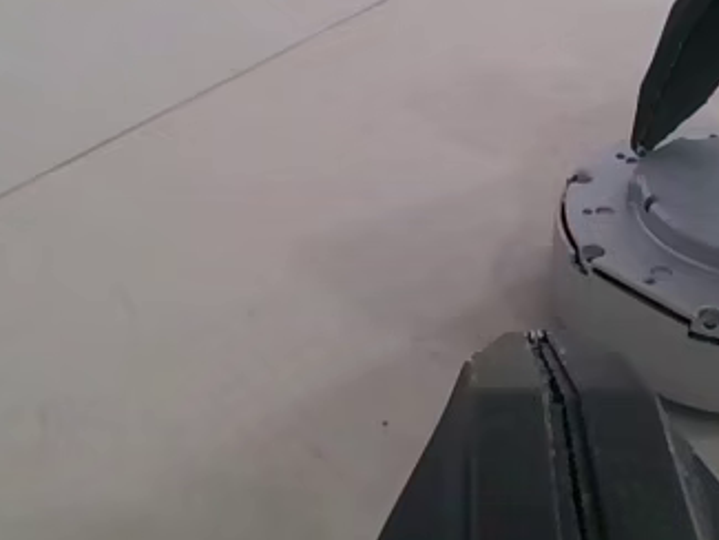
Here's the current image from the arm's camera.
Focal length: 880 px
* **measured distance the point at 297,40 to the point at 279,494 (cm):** 24
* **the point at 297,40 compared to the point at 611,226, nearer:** point at 611,226
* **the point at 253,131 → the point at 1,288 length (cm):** 10
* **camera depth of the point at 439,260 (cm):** 25
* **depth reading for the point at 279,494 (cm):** 19
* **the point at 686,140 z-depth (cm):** 24
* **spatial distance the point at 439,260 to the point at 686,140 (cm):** 8
